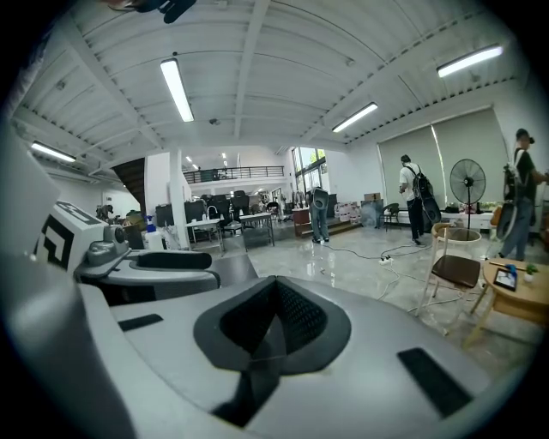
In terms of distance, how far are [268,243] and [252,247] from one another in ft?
1.47

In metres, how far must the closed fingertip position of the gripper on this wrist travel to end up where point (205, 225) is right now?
3.13

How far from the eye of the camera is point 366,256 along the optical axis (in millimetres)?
1887

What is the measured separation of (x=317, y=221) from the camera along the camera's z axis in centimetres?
290.9

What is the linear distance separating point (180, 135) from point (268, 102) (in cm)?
234.0

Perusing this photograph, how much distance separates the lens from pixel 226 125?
8.886ft

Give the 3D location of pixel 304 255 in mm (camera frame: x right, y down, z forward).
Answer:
(544, 814, 2434)

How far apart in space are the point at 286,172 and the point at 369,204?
392.1 centimetres

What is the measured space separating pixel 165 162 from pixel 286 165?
201.29 inches

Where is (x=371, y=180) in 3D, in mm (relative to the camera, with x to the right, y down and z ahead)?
(3284, -1132, 3800)

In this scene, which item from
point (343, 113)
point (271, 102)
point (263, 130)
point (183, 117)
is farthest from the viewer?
point (263, 130)

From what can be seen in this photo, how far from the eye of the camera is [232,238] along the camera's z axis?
3.29 meters

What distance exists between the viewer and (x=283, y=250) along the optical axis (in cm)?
280.4

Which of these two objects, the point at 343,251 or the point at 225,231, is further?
the point at 225,231

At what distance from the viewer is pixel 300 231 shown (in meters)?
3.68

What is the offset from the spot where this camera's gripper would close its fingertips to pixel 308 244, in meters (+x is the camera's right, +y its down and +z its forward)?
(0.772, 0.693, 2.879)

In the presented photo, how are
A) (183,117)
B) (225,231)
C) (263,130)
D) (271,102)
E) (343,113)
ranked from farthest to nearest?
1. (225,231)
2. (263,130)
3. (343,113)
4. (271,102)
5. (183,117)

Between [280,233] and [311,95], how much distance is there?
343.9 cm

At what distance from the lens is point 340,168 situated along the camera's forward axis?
4.91m

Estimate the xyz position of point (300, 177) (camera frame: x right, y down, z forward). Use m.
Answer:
(1.137, -1.695, 5.854)

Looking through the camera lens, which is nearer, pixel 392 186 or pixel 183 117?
pixel 183 117

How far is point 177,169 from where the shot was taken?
2723 mm

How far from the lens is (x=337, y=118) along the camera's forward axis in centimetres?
273.6

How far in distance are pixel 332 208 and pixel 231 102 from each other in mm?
4605

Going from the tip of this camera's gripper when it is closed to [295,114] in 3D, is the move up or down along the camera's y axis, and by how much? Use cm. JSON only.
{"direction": "up", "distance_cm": 237.3}

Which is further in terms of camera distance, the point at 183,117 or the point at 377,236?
the point at 377,236

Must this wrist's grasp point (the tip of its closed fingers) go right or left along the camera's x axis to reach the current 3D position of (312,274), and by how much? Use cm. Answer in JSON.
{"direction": "right", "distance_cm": 52.2}
